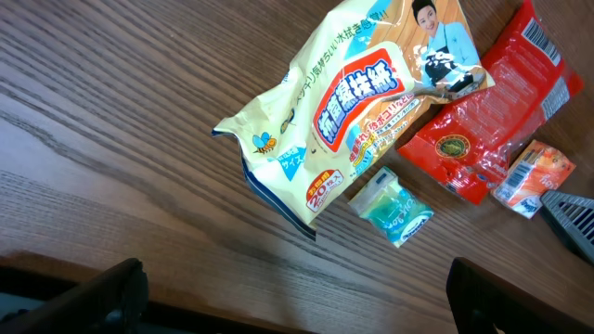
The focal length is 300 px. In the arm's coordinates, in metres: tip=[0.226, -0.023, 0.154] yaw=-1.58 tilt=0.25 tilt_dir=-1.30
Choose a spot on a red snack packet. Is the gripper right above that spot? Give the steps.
Red snack packet: pixel (460, 148)
Spot straight below the gripper: (252, 149)
Error right in the image ≈ 0.188 m
Error up in the image ≈ -0.017 m
Image right, in the arm's axes = (cos(yaw), sin(yaw)) = (cos(-1.58), sin(-1.58)) = (-0.009, -1.000)
Image up, in the arm's axes = (-sin(yaw), cos(yaw)) = (1.000, -0.009)
Move = error right × image right + error up × image up = 0.188 × (-0.009, -1.000) + (-0.017) × (1.000, -0.009) = (-0.019, -0.188) m
New position = tip + move = (0.226, -0.023) + (-0.019, -0.188) = (0.207, -0.211) m
Length of the move = √((-0.019)² + (-0.188)²) = 0.189 m
Lined up (within 0.02 m)? 0.189 ≥ 0.02, so no
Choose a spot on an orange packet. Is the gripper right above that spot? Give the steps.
Orange packet: pixel (541, 168)
Spot straight below the gripper: (252, 149)
Error right in the image ≈ 0.299 m
Error up in the image ≈ -0.047 m
Image right, in the arm's axes = (cos(yaw), sin(yaw)) = (cos(-1.58), sin(-1.58)) = (-0.009, -1.000)
Image up, in the arm's axes = (-sin(yaw), cos(yaw)) = (1.000, -0.009)
Move = error right × image right + error up × image up = 0.299 × (-0.009, -1.000) + (-0.047) × (1.000, -0.009) = (-0.050, -0.299) m
New position = tip + move = (0.226, -0.023) + (-0.050, -0.299) = (0.176, -0.322) m
Length of the move = √((-0.050)² + (-0.299)²) = 0.303 m
Lined up (within 0.02 m)? 0.303 ≥ 0.02, so no
